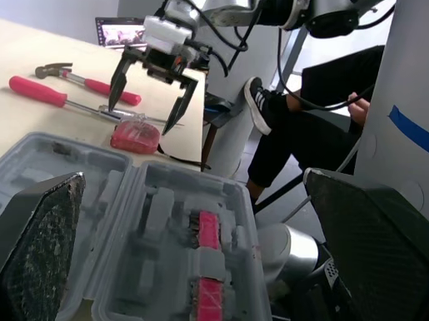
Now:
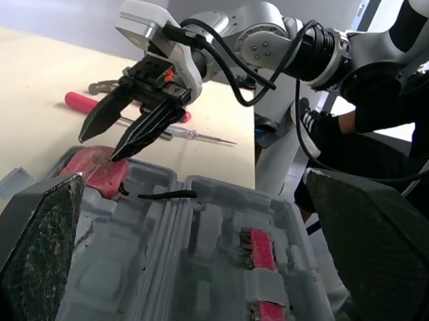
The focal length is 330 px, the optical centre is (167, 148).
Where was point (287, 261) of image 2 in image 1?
[231, 240]
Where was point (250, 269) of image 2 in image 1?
[195, 248]
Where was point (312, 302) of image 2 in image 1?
[248, 274]
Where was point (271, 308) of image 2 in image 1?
[210, 283]
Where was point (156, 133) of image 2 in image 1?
moved
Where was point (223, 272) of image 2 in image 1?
[168, 252]
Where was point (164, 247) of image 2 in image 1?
[112, 232]
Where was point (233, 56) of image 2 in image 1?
moved
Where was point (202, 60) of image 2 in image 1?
moved
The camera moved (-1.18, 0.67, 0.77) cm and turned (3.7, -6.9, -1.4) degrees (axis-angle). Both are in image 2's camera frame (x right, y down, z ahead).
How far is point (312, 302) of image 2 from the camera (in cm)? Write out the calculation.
Same point in image 1: (248, 274)
Lens distortion: small
Corrected for the turn = (248, 274) rotated by (-3.7, 6.9, 1.4) degrees = (291, 307)
Shift in x = 291 - 312 = -21 px
Pixels from centre = 291 - 167 = 124 px
Depth = (focal length * move right - pixels from centre * move ahead) / shift = (330 * (-1.18) - 124 * 0.77) / (-21) = (-389.4 - 95.48) / (-21) = -484.88 / (-21) = 23.1 cm
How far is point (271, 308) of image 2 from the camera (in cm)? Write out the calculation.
Same point in image 1: (210, 283)
Lens distortion: small
Corrected for the turn = (210, 283) rotated by (-3.7, 6.9, 1.4) degrees = (249, 314)
Shift in x = 249 - 271 = -22 px
Pixels from centre = 249 - 167 = 82 px
Depth = (focal length * move right - pixels from centre * move ahead) / shift = (330 * (-1.18) - 82 * 0.77) / (-22) = (-389.4 - 63.14) / (-22) = -452.54 / (-22) = 20.6 cm
